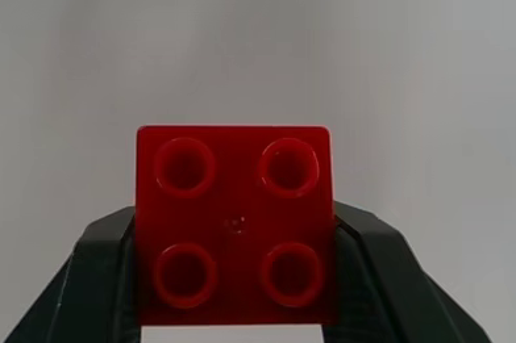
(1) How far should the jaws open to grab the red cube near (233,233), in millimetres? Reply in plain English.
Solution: Measured across, the red cube near (233,233) comes to 31 mm.
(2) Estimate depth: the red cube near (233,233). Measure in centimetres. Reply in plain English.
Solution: From the viewpoint of this photo, the red cube near (233,233) is 8.2 cm away.
